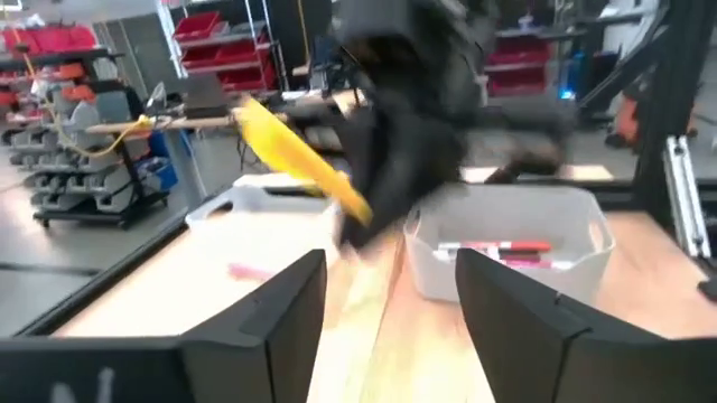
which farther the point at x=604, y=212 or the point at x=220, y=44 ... point at x=220, y=44
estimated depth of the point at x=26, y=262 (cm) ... 238
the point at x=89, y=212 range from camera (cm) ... 271
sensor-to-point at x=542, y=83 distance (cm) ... 363
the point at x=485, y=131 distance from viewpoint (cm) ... 19
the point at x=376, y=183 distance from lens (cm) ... 21
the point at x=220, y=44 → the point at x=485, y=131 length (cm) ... 488
